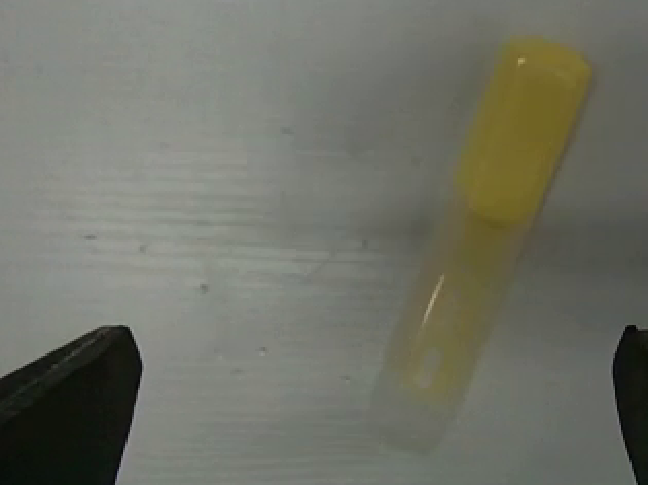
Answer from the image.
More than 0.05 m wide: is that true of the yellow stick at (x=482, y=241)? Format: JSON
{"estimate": false}

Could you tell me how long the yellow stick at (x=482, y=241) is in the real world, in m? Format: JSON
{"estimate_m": 0.124}

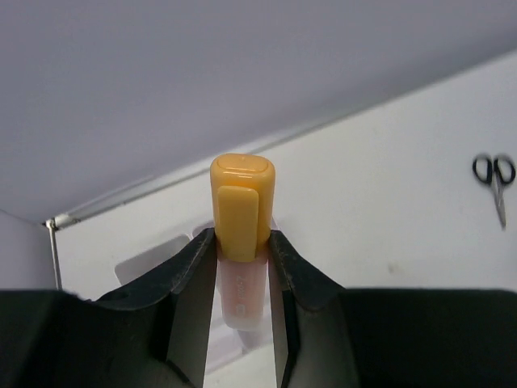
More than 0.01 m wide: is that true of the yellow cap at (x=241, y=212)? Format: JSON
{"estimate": true}

